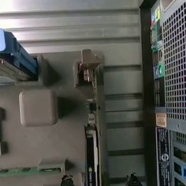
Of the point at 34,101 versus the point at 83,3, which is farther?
the point at 83,3

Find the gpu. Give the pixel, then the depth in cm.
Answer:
[91, 160], 25.3 cm

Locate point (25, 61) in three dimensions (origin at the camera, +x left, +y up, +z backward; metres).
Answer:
(0.067, 0.031, -0.239)

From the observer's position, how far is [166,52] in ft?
0.921

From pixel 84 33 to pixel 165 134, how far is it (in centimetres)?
18.0

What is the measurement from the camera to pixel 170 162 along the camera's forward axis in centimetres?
31.9

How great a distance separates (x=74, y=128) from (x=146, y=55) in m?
0.140

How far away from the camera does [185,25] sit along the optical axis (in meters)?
0.232

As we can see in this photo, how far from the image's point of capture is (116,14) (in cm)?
34.7

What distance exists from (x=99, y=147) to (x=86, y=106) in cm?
8.9

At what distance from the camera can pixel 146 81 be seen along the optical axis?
326 mm

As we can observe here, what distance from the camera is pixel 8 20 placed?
341mm

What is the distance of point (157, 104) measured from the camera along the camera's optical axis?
1.036 feet

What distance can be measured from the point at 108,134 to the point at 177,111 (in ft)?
0.372

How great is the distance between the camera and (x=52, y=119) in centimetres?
19.0

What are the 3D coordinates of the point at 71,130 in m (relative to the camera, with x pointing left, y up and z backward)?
(0.030, -0.053, -0.330)

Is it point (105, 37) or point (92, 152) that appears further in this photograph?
point (105, 37)

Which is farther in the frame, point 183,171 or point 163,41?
point 163,41
